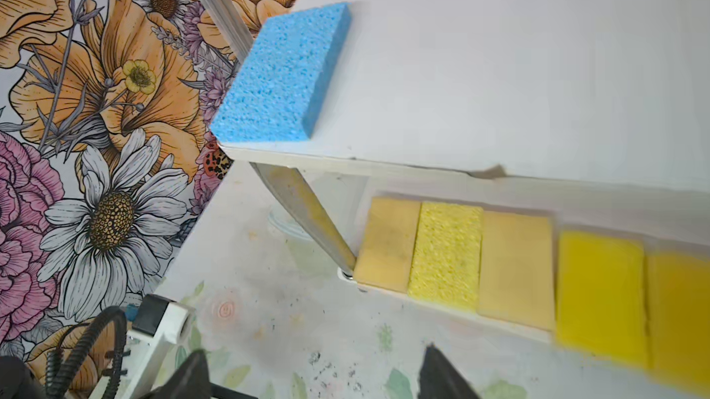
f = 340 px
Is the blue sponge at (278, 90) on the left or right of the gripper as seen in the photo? left
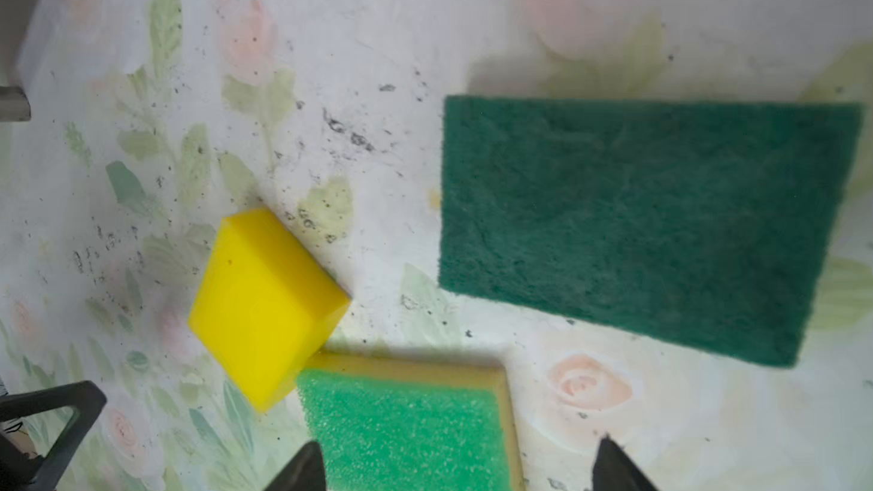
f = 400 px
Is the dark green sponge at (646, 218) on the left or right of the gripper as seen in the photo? right
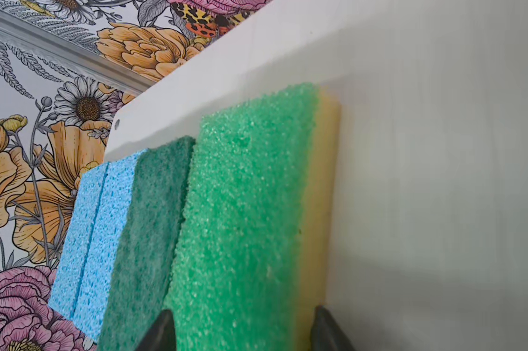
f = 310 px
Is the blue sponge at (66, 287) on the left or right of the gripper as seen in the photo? left
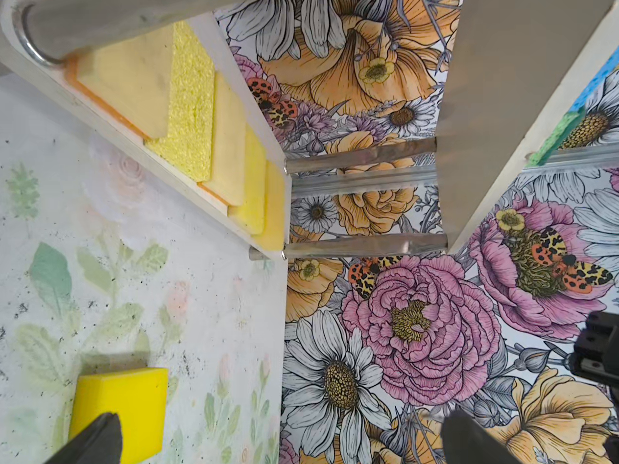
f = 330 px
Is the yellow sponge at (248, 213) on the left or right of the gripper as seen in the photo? left
